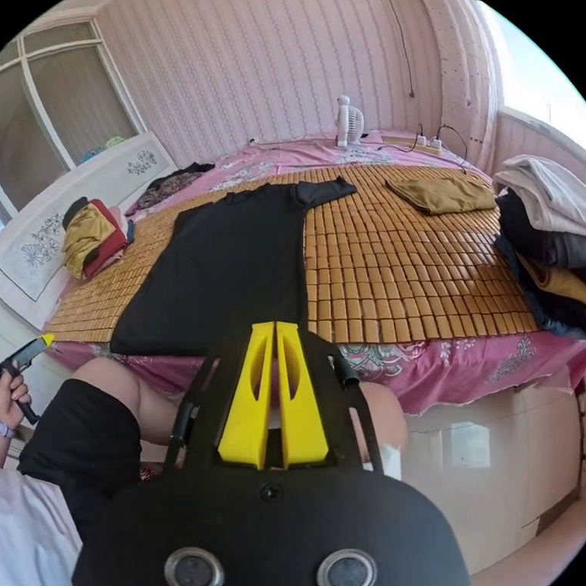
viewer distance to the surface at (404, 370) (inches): 13
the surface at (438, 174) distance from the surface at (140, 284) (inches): 51
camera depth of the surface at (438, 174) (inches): 31
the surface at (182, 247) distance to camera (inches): 26
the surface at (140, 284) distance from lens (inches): 24
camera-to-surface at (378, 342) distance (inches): 13
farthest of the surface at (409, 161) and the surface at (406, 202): surface at (409, 161)
